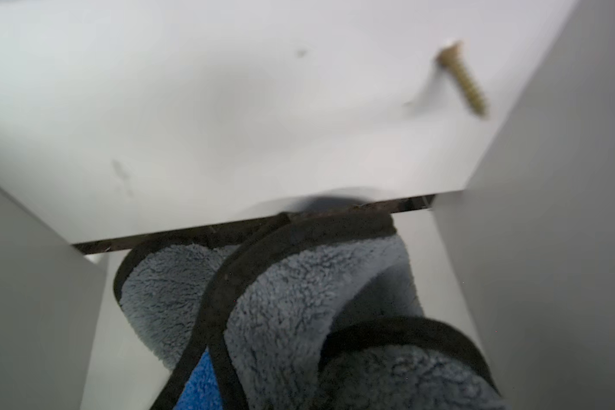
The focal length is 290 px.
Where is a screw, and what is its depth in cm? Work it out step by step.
Location: (450, 60)
Edges: (447, 47), (475, 113)
Apparent size = sqrt((475 - 447)^2 + (113 - 47)^2) = 72 px
Actual size: about 1.9 cm
Depth = focal length * actual size / apparent size = 290 * 1.9 / 72 = 7.7 cm
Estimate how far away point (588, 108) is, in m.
0.071
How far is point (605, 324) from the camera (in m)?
0.078
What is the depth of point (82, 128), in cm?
8.3
